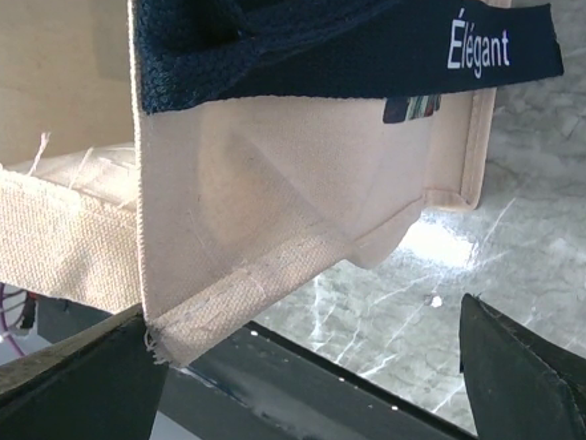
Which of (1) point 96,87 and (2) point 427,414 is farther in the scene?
(2) point 427,414

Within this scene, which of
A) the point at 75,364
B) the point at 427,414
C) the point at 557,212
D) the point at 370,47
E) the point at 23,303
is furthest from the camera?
the point at 23,303

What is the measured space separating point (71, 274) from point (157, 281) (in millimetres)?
46

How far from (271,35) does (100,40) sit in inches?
5.79

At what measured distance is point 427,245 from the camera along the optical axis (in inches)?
12.54

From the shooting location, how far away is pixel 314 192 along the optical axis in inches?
6.64

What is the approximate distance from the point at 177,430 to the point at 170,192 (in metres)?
0.397

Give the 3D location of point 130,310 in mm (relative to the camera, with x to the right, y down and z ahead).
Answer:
(-39, 22, 129)

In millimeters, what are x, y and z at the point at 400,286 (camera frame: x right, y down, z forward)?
(69, 43, 332)

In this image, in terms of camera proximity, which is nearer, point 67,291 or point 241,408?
point 67,291

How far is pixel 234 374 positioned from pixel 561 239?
26.5 centimetres

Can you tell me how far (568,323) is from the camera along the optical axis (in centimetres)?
27.7

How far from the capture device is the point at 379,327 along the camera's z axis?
1.127 feet

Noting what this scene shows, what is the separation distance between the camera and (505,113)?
0.936ft

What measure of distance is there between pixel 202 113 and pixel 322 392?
11.65 inches

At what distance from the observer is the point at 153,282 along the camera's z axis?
0.404 feet

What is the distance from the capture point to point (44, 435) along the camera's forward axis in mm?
85

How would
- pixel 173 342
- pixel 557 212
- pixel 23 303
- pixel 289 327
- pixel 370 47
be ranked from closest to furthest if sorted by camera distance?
pixel 173 342
pixel 370 47
pixel 557 212
pixel 289 327
pixel 23 303

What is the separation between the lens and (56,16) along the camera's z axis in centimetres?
22.3

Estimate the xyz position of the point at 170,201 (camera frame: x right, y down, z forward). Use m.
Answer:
(-0.027, -0.004, 0.120)

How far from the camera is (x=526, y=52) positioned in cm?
25.3

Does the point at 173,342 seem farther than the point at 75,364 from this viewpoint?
Yes

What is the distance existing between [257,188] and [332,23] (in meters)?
0.047
